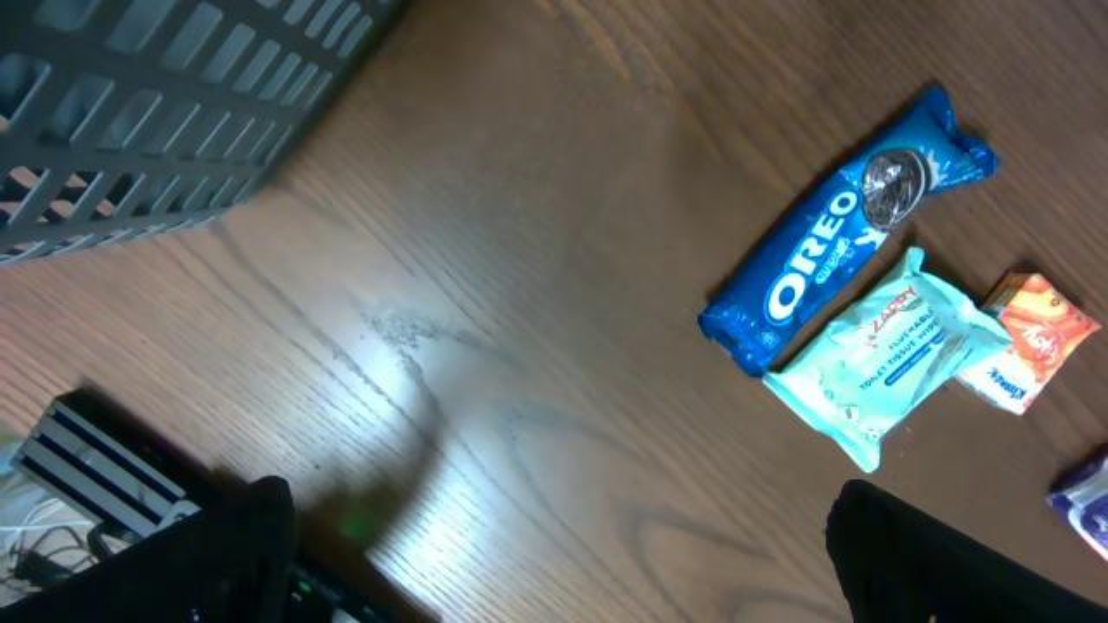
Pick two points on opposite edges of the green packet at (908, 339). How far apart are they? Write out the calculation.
Physical span: about 11.4 cm
Edge pixels: (815, 428), (960, 292)
Apparent span = sqrt((960 - 815)^2 + (428 - 292)^2) = 199 px
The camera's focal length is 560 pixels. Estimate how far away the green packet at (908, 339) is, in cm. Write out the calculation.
Depth = focal length * physical span / apparent span = 560 * 11.4 / 199 = 32.1 cm
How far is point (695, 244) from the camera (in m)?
0.358
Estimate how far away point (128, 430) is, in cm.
38.1
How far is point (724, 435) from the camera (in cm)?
37.6
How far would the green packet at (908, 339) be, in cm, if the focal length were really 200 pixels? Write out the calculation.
Depth = focal length * physical span / apparent span = 200 * 11.4 / 199 = 11.5 cm
